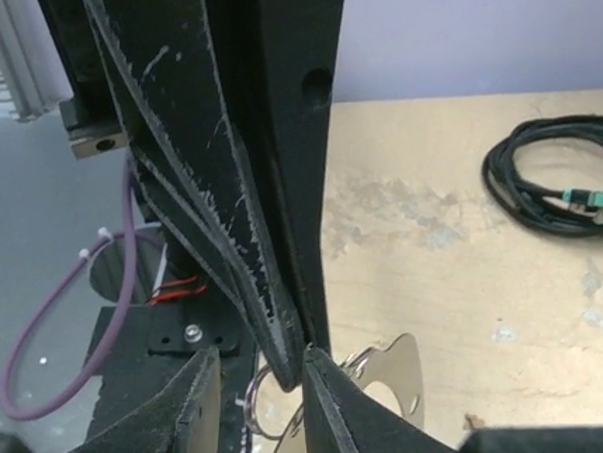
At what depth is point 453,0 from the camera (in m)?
0.656

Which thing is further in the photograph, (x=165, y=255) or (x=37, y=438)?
(x=165, y=255)

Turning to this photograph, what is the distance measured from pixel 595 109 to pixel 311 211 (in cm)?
61.7

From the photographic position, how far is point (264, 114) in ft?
0.449

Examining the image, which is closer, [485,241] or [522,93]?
[485,241]

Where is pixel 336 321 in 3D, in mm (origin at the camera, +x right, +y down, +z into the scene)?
(26, 73, 475)

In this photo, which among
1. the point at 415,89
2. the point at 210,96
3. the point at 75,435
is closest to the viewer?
the point at 210,96

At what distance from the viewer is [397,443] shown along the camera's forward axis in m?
0.082

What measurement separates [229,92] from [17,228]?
50.7cm

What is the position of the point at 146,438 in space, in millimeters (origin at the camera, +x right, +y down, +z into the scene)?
(-21, 29, 82)

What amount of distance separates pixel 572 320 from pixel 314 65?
15.62 inches

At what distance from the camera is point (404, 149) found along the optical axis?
636mm

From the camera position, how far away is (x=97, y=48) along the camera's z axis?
5.55 inches

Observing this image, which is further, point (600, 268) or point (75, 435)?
point (600, 268)

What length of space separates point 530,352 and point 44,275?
40.0cm

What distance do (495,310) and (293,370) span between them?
1.134ft

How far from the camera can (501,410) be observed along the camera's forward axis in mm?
410

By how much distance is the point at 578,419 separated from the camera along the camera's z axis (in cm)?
40.2

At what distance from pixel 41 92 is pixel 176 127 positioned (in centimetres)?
68.4

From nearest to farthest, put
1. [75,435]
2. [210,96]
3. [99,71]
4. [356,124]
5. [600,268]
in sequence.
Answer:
1. [210,96]
2. [99,71]
3. [75,435]
4. [600,268]
5. [356,124]

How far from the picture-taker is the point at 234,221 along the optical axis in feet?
0.466

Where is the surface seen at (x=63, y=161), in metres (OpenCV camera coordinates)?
(-0.260, -0.071, 0.653)

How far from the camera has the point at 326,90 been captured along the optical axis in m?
0.140
